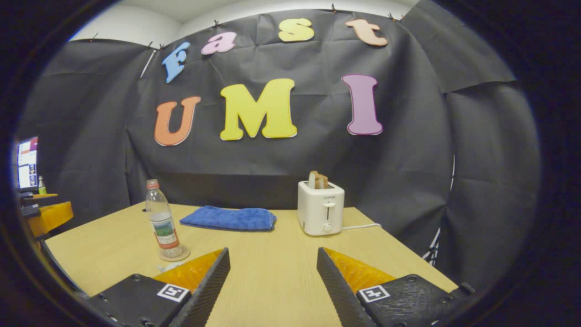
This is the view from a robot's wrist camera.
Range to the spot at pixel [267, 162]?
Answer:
802 mm.
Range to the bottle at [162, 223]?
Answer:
329 mm.
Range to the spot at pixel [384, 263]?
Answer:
353 mm.
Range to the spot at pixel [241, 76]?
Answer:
819 mm.
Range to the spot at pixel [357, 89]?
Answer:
727 mm.
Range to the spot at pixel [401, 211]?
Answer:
737 mm.
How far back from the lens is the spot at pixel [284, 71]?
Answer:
792 mm.
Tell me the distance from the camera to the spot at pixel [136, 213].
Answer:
662 mm.
